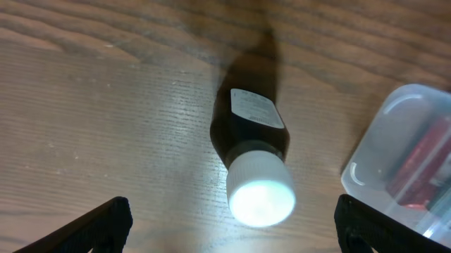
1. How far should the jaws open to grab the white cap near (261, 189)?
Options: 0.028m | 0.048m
0.028m
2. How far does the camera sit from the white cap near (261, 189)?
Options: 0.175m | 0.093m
0.093m
